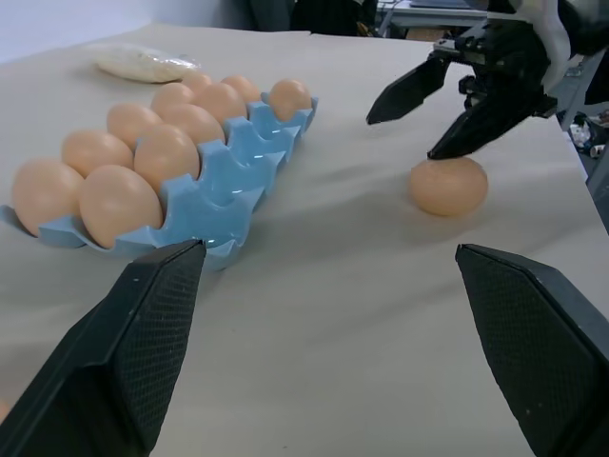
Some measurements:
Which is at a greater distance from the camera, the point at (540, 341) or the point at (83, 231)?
The point at (83, 231)
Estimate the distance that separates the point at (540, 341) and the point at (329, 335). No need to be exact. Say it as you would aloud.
Twelve centimetres
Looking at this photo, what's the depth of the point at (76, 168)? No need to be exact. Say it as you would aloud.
Twenty-two centimetres
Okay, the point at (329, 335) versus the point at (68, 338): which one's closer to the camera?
The point at (68, 338)
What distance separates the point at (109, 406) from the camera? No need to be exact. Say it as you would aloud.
Six centimetres
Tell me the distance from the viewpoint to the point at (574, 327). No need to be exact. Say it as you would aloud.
Six centimetres
